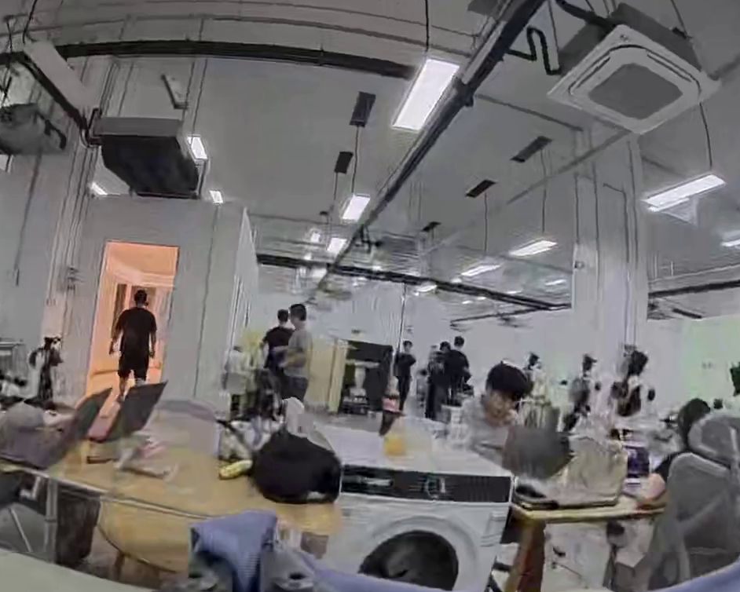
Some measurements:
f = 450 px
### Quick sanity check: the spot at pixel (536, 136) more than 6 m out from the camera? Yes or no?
yes

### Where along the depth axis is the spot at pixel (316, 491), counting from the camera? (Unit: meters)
1.2 m

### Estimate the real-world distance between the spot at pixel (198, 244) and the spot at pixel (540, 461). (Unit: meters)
5.4 m

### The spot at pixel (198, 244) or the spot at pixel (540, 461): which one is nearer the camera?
the spot at pixel (540, 461)

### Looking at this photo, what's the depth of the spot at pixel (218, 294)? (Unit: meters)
6.0 m

